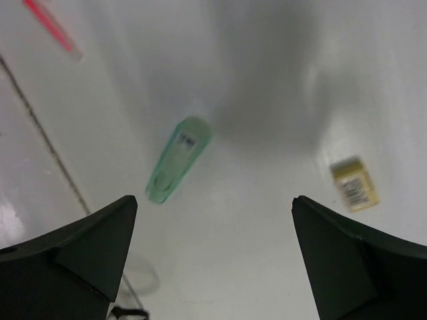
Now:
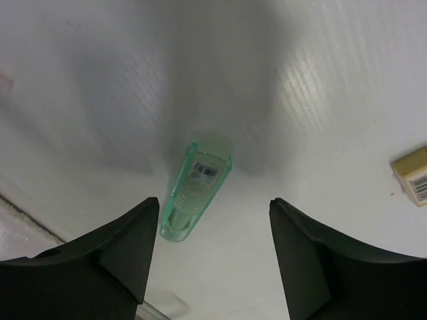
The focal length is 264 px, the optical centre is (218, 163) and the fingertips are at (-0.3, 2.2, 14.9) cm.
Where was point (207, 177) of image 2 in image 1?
[187, 145]
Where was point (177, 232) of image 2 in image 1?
[160, 193]
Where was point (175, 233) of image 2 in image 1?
[158, 193]
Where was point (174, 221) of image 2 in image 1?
[158, 182]
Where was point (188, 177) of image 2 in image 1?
[174, 143]
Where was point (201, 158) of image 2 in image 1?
[186, 130]
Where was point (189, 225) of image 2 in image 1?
[169, 188]
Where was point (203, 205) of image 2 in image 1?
[182, 171]
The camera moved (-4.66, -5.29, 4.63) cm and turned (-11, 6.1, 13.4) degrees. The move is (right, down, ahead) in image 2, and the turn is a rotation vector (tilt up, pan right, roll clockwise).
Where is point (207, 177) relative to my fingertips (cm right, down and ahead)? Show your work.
Same point in image 1: (187, 145)
Lens distortion: small
Without the rotation = (187, 145) rotated by (11, -6.1, -13.4) degrees = (147, 104)
Parallax in y = 104 − 177 = -73 px
Pixels from centre = 104 − 163 = -59 px
Depth = (focal length × move down − pixels from centre × move ahead) / parallax = (264 × (-5.29) − (-59) × 4.63) / (-73) = (-1396.56 − (-273.17)) / (-73) = -1123.39 / (-73) = 15.4 cm
Right of the camera = (x − centre x) × depth / focal length = (207 − 218) × 15.4 / 264 = -0.6 cm
Down from the camera = (y − centre y) × depth / focal length = (177 − 163) × 15.4 / 264 = 0.8 cm
From the fingertips = (right, down, depth) − fingertips = (-0.6, 0.8, 15.4) − (-0.3, 2.2, 14.9) = (-0.3, -1.4, 0.5) cm
Between the fingers? maybe
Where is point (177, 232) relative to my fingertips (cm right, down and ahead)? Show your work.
Same point in image 1: (160, 193)
Lens distortion: small
Without the rotation = (160, 193) rotated by (11, -6.1, -13.4) degrees = (133, 159)
Parallax in y = 159 − 232 = -73 px
Pixels from centre = 159 − 163 = -4 px
Depth = (focal length × move down − pixels from centre × move ahead) / parallax = (264 × (-5.29) − (-4) × 4.63) / (-73) = (-1396.56 − (-18.52)) / (-73) = -1378.04 / (-73) = 18.9 cm
Right of the camera = (x − centre x) × depth / focal length = (177 − 218) × 18.9 / 264 = -2.9 cm
Down from the camera = (y − centre y) × depth / focal length = (232 − 163) × 18.9 / 264 = 4.9 cm
From the fingertips = (right, down, depth) − fingertips = (-2.9, 4.9, 18.9) − (-0.3, 2.2, 14.9) = (-2.6, 2.7, 4.0) cm
Between the fingers? no
